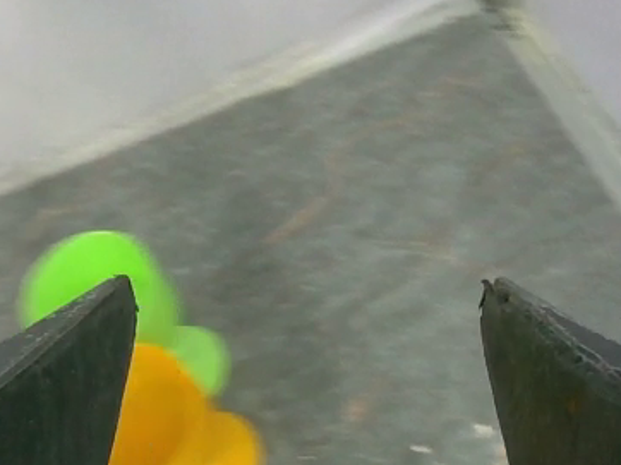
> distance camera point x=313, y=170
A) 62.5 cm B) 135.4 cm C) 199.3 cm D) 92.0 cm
A
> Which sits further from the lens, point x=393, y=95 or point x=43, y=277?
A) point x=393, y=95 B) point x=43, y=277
A
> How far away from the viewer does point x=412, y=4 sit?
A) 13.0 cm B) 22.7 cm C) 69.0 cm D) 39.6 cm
C
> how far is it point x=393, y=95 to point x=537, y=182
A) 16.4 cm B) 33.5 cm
A
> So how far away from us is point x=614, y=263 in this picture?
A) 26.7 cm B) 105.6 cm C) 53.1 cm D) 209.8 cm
C
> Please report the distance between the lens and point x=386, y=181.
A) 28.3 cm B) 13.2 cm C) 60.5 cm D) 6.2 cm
C
